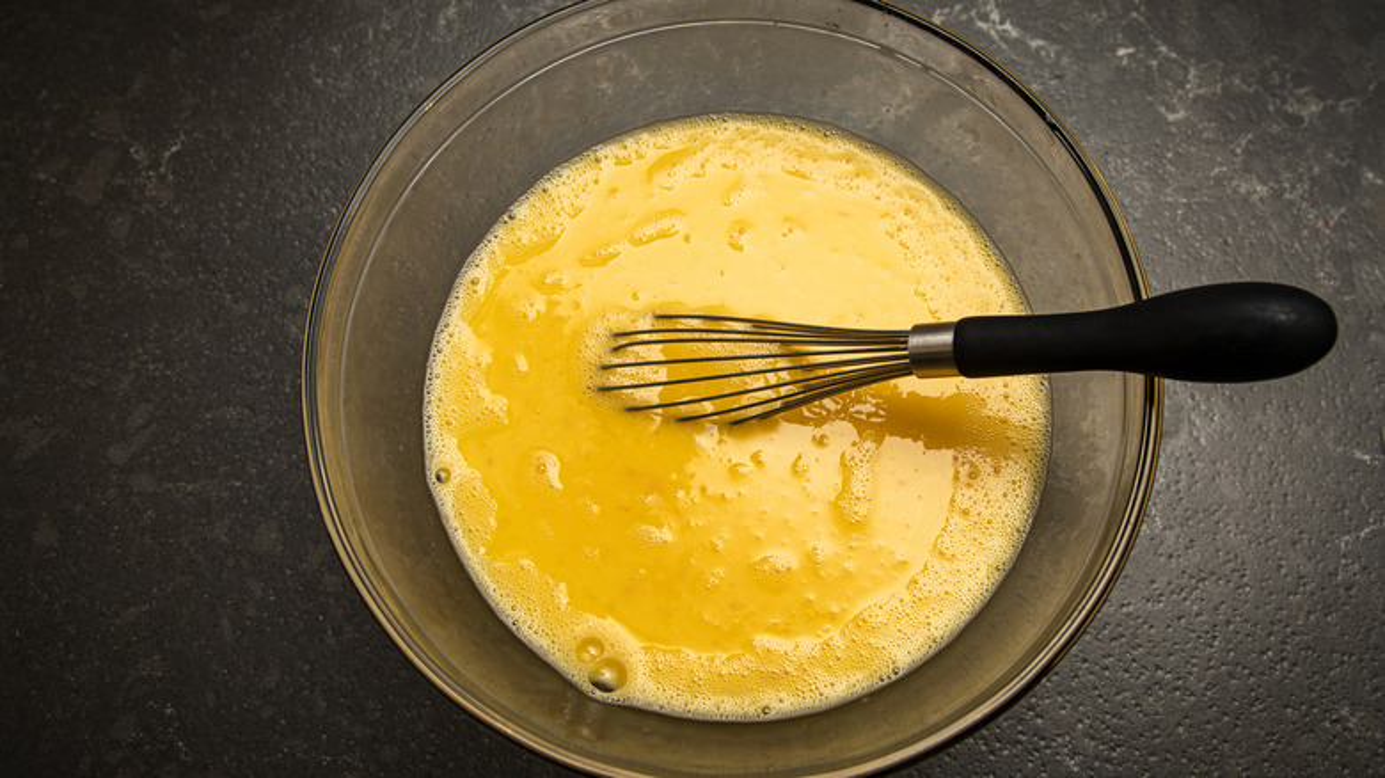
how far is the metal whisk head seen at (760,361) from the black whisk handle seen at (1160,336) in real life
Answer in a sentence. -> The distance is about 15.2 cm.
how far is pixel (1384,96) from the stainless steel whisk seen at (986,347) in real life
Answer in a sentence. -> The distance is about 24.5 cm.
how far is pixel (217,469) from pixel (716,135) in real life
Answer in a sentence. -> The distance is about 24.1 cm.
What distance separates the black whisk handle from the camera? Answer in a sentence. -> The camera is 37.1 cm from the black whisk handle.
The stainless steel whisk seen at (986,347) is it farther from camera than the metal whisk head? Yes or no? -> No
Guess how far pixel (712,299) is from the lens. Tell me briefly. -> 48.5 cm or so.
